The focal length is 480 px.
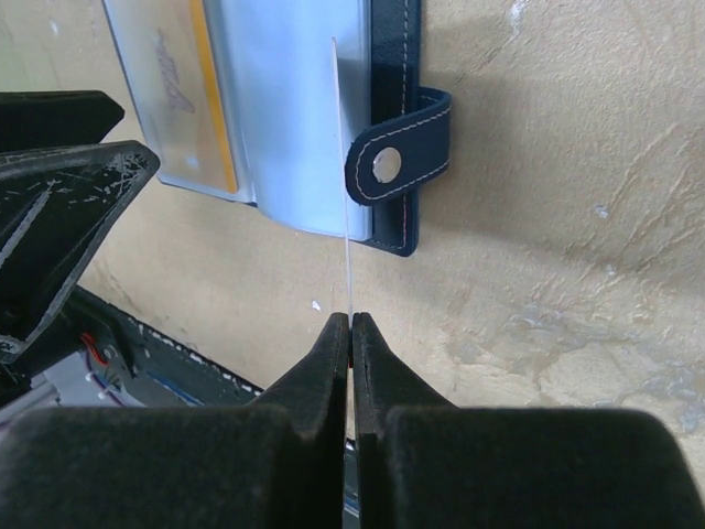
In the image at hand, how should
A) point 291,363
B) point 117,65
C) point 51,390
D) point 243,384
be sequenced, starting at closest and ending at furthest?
1. point 117,65
2. point 291,363
3. point 243,384
4. point 51,390

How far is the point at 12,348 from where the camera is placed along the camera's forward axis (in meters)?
0.16

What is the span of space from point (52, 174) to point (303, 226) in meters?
0.09

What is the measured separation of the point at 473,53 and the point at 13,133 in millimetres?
175

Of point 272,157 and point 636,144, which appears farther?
point 272,157

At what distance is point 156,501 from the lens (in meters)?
0.03

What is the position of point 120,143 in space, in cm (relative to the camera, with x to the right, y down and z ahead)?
(-7.9, -4.1, 16.4)

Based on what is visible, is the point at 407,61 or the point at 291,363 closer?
the point at 407,61

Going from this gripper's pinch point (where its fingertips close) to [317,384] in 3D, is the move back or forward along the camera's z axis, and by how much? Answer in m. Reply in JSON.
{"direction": "back", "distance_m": 0.061}

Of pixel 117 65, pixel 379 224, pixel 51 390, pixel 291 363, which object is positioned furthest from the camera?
pixel 51 390

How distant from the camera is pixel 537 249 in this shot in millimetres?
155

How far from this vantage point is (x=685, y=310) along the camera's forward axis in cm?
13.6

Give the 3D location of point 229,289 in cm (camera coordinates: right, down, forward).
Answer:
(-7.4, 1.5, 28.8)

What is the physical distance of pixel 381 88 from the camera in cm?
15.3

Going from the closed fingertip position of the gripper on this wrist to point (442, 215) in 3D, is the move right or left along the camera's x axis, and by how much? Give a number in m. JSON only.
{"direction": "right", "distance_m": 0.033}

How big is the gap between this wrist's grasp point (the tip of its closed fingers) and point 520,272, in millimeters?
62

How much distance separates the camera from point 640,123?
121mm

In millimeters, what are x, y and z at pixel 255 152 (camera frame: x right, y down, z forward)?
(-40, -46, 199)

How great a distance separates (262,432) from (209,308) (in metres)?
0.30

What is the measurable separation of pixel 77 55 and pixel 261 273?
0.518 ft

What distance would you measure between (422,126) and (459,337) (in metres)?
0.09

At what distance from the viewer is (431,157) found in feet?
0.47

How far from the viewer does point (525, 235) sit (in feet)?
0.51

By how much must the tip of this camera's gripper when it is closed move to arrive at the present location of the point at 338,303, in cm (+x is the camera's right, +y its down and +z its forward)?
(-0.6, 0.1, 8.3)

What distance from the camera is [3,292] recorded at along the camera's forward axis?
0.16 m

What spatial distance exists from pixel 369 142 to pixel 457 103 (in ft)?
0.13
